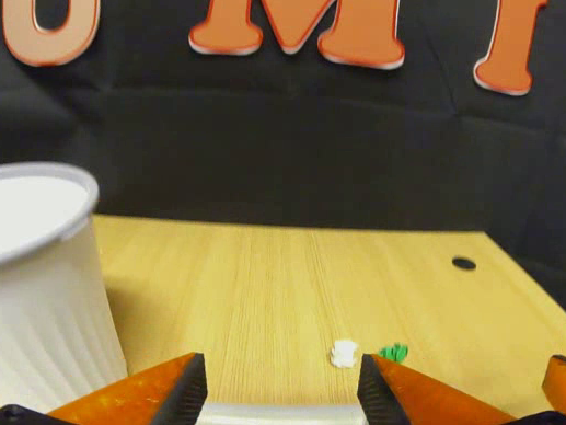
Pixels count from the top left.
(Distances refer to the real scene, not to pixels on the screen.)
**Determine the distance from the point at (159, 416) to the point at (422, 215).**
0.724 m

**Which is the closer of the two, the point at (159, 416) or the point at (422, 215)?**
the point at (159, 416)

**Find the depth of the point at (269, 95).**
0.546 m

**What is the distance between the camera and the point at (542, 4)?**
0.422 m

